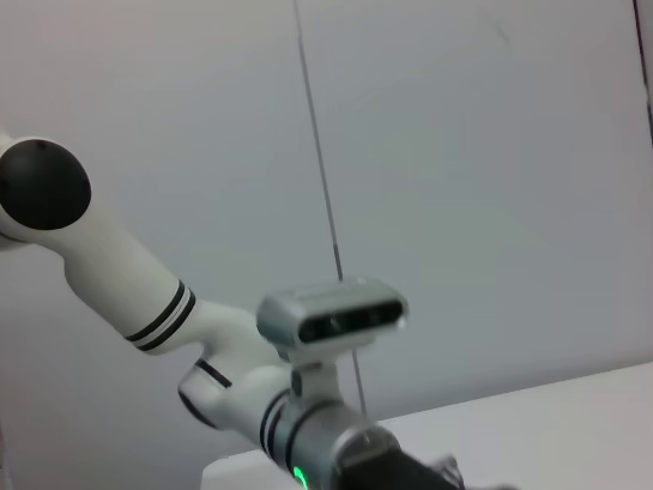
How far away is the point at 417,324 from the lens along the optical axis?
916mm

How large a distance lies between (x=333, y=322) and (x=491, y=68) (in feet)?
1.778

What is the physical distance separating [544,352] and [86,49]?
26.27 inches

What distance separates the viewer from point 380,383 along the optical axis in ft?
3.011

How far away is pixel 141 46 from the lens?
33.33 inches

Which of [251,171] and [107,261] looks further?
[251,171]

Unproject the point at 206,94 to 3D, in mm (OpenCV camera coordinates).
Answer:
(-140, -177, 859)

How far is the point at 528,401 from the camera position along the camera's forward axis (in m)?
0.862

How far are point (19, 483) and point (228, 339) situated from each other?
1.461 feet

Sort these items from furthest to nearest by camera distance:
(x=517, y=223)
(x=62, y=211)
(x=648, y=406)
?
(x=517, y=223), (x=648, y=406), (x=62, y=211)

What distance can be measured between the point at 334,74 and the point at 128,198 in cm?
28.4

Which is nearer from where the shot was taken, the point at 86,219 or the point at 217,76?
the point at 86,219

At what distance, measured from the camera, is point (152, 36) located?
0.847 meters

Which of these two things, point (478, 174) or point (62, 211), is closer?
point (62, 211)

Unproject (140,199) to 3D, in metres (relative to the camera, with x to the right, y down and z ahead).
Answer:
(-0.217, -0.053, 0.862)

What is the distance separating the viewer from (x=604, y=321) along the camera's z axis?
3.074 ft

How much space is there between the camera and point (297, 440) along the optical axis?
0.493 m

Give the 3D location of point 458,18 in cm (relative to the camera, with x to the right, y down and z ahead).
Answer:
(16.1, -27.6, 88.6)

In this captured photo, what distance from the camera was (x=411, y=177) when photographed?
2.947ft

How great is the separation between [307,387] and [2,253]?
501 millimetres

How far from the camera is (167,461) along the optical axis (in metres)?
0.888

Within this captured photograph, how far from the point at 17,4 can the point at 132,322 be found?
1.512ft

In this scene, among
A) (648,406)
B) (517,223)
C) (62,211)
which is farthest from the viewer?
(517,223)
